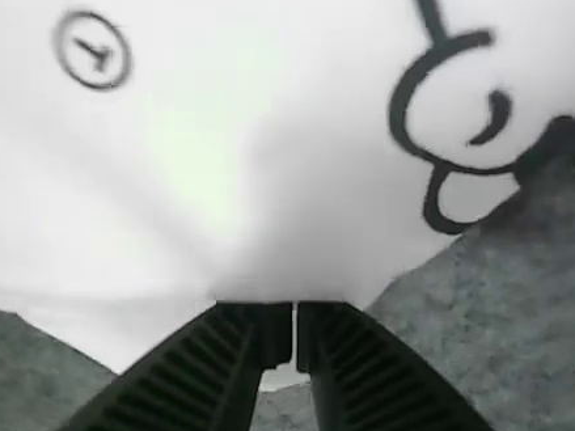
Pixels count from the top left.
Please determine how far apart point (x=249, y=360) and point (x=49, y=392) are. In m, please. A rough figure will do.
roughly 0.11 m
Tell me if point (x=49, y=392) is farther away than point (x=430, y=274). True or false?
True
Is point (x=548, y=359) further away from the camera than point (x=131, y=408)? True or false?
True
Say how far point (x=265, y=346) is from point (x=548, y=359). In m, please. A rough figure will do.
Approximately 0.09 m.
